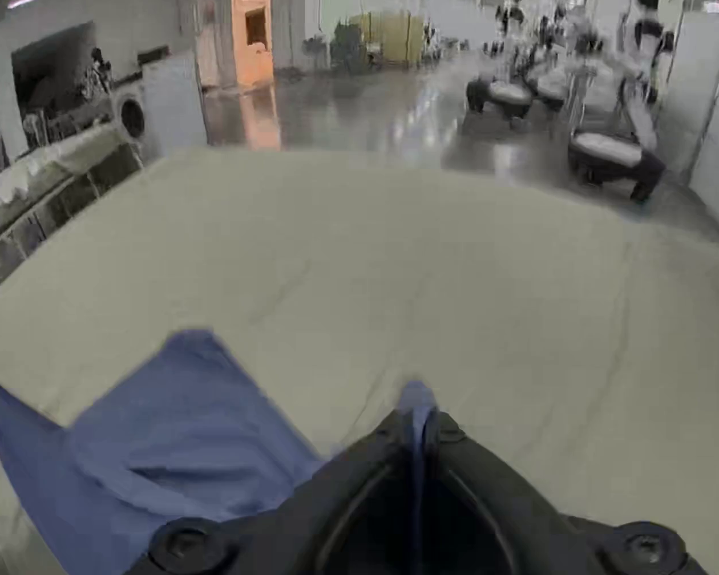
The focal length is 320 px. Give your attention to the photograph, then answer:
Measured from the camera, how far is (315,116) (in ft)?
10.618

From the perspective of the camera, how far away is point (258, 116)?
3479mm

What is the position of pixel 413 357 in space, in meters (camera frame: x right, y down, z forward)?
(0.063, 0.085, 0.381)

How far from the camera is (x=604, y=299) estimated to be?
42.0cm

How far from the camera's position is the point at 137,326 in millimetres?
442

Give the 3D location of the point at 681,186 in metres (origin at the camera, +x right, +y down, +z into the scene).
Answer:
(2.857, -0.927, 1.808)

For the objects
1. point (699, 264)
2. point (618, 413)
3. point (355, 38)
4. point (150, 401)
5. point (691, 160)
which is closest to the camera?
point (618, 413)

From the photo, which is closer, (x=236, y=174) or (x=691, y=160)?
(x=236, y=174)

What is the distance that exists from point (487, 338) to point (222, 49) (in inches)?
324.75

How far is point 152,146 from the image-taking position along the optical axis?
2105 mm

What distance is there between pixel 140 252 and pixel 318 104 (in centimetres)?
381.1

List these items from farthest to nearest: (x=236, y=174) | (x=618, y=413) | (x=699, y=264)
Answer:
1. (x=236, y=174)
2. (x=699, y=264)
3. (x=618, y=413)

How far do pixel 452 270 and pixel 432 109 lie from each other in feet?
11.427

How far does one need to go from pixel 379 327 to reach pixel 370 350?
3.9 cm

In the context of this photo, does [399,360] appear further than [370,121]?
No

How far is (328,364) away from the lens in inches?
15.06

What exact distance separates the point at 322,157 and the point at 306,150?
0.273 ft

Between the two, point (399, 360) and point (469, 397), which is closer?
point (469, 397)

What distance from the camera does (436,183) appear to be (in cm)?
72.3

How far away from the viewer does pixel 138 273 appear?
54.1 cm

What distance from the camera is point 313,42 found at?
17.560ft

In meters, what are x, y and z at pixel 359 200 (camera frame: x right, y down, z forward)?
(-0.004, -0.184, 0.673)

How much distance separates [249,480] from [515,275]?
0.465m
